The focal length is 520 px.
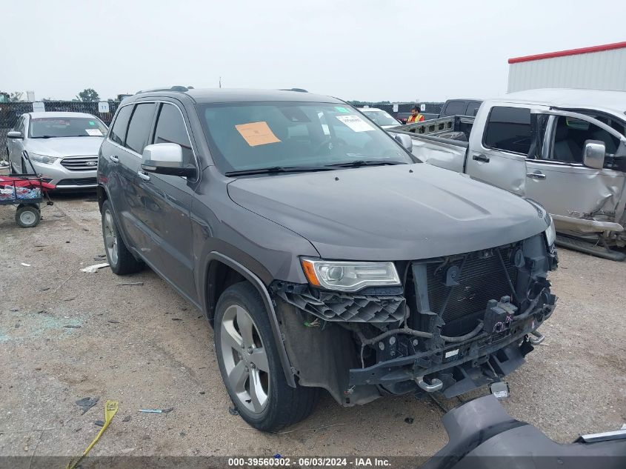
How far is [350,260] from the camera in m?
2.42

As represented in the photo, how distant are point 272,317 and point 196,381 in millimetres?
1341

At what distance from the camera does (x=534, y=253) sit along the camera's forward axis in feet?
9.65

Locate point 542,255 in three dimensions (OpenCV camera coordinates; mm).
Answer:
(1309, 118, 2979)

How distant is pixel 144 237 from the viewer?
14.3 feet

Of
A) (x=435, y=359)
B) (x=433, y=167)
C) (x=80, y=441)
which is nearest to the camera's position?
(x=435, y=359)

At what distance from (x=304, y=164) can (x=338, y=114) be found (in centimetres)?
93

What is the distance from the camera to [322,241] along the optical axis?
2.47m

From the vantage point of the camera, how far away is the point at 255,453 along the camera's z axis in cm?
283

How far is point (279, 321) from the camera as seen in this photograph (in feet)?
8.28

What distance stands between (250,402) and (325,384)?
0.72 metres

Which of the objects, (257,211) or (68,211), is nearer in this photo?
(257,211)

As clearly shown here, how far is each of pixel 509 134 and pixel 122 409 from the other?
5.65 meters

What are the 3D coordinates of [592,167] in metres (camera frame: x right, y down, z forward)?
(3.02, -0.73, 5.64)

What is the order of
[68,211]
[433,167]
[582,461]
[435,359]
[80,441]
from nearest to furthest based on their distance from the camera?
[582,461] → [435,359] → [80,441] → [433,167] → [68,211]

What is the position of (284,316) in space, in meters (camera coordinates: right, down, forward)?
(-0.13, 0.39, 2.50)

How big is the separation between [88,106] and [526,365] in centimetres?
1638

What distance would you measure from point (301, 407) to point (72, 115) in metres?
10.9

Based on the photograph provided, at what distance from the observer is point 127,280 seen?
557cm

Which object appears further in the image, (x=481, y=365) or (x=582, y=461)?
(x=481, y=365)

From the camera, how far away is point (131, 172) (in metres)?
4.51

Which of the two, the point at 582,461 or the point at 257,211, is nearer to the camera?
the point at 582,461

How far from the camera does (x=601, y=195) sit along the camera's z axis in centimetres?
580
